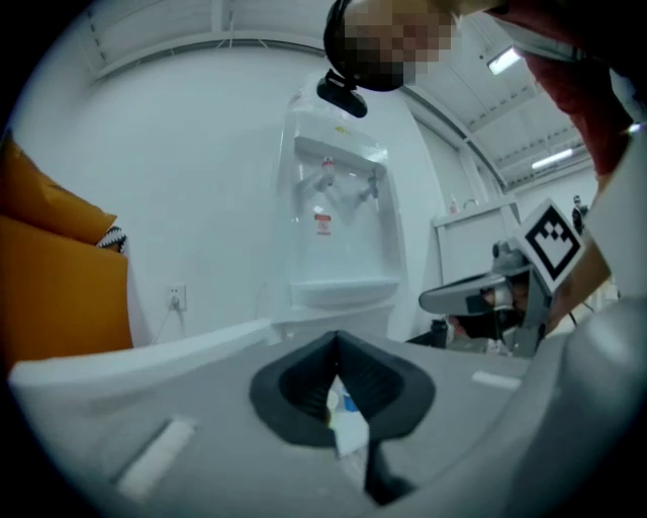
Q1. Can you tell if the spot at pixel (455, 236) is more than 18 inches away from the camera? Return a boolean.
A1. True

Q2. Depth to the spot at pixel (331, 189), please. Give it in inches.
A2. 12.1 inches.

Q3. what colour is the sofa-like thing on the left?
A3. orange

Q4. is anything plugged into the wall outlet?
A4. yes, a cord

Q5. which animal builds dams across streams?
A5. the beaver

Q6. what is the distance from camera to the spot at pixel (274, 130) minus the distance to the point at (336, 337)
Give it in inches.
A6. 20.9 inches.

Q7. Estimate how far from the lens the taps at (328, 172) is. Give it in inches.
A7. 10.5 inches.

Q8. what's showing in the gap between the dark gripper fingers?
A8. something whitish with a bit of blue

